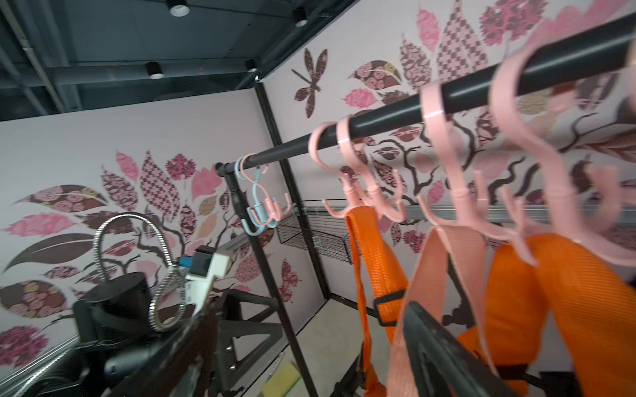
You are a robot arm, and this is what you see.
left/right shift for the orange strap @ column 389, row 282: right: 7.9 centimetres
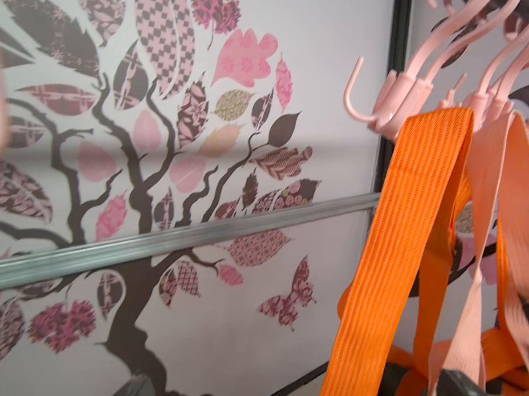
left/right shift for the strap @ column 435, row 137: right: 9.2 centimetres
